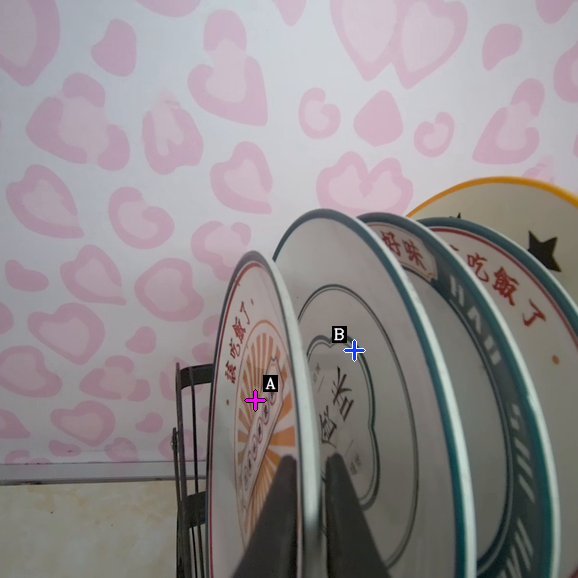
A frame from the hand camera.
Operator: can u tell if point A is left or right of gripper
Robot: Looks like left.
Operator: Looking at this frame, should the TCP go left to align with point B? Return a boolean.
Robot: False
